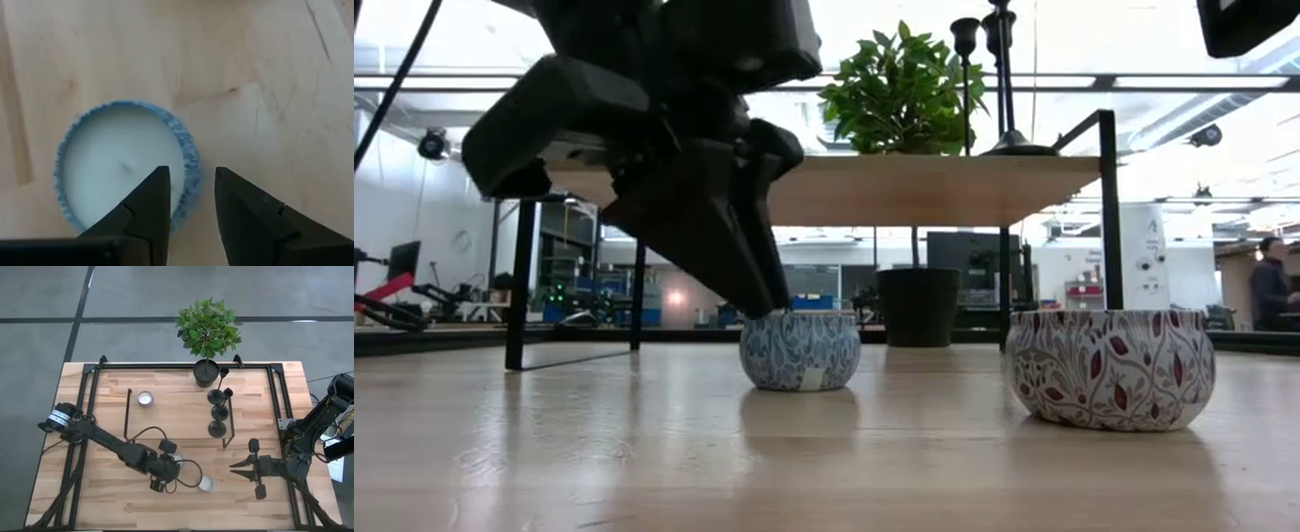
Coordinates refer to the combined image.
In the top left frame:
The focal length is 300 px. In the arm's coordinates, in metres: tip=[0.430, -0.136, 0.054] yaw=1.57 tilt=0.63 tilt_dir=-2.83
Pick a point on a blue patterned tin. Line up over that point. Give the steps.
Blue patterned tin: at (126, 177)
Spot straight below the gripper: (196, 179)
Error right in the image ≈ -0.028 m
Error up in the image ≈ 0.001 m
Image right, in the arm's axes = (cos(yaw), sin(yaw)) = (cos(1.57), sin(1.57)) = (0.001, 1.000)
Image up, in the arm's axes = (-sin(yaw), cos(yaw)) = (-1.000, 0.001)
Move = error right × image right + error up × image up = -0.028 × (0.001, 1.000) + 0.001 × (-1.000, 0.001) = (-0.001, -0.028) m
Goal = tip + move = (0.430, -0.136) + (-0.001, -0.028) = (0.429, -0.164) m
Distance to move = √((-0.001)² + (-0.028)²) = 0.028 m
Lined up to begin with (within 0.02 m)? 0.028 ≥ 0.02, so no
